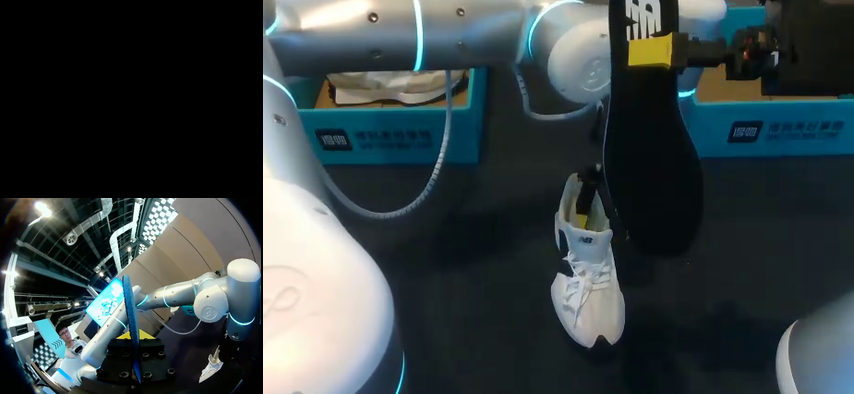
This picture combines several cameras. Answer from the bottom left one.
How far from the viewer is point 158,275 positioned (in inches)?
84.22

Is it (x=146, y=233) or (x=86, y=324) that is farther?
(x=146, y=233)

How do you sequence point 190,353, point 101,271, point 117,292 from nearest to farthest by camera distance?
point 190,353
point 117,292
point 101,271

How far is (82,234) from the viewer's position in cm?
268.0

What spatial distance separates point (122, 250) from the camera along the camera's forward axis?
229.58 inches

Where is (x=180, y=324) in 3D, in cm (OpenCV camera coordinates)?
(44.4, 25.9, 75.0)

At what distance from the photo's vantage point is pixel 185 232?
4.547 feet

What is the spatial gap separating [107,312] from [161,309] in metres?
1.35

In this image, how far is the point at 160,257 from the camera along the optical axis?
2.14 m

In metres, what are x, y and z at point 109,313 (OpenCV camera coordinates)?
(-0.579, 0.312, 1.774)

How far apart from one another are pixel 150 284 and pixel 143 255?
0.80 m

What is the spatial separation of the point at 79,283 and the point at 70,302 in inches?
75.36

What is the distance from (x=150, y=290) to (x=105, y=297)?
1.08 m

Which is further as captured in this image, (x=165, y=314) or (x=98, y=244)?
(x=98, y=244)

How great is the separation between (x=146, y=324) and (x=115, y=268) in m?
6.18

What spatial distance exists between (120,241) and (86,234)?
2.79 meters

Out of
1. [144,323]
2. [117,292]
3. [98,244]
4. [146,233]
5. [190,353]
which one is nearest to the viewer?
[190,353]

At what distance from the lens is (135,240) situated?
18.270ft

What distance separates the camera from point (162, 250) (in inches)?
84.91

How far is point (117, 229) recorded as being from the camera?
356.3cm

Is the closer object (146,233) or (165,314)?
(165,314)

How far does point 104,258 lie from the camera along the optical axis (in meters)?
5.26

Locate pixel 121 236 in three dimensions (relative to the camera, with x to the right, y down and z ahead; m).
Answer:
(-0.991, -4.216, 4.654)
